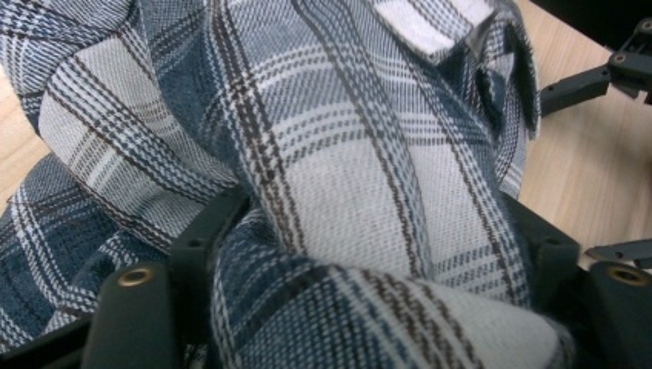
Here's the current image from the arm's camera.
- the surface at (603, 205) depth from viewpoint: 21.0 cm
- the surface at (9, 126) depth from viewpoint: 15.2 cm
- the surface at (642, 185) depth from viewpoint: 22.4 cm
